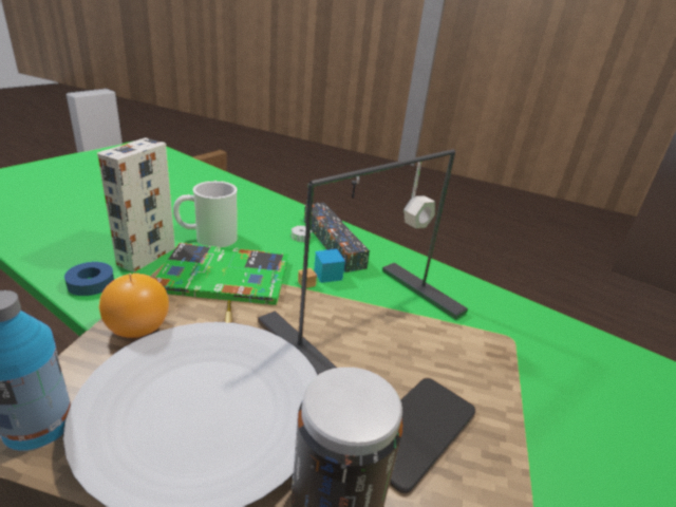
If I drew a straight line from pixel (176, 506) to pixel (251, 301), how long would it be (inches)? about 13 in
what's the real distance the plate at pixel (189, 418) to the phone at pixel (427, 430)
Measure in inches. about 10 in
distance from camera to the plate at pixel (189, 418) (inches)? about 20 in
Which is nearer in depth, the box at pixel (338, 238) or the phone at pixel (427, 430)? the phone
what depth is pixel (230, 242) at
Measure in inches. about 33 in
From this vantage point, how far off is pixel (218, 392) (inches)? about 22 in
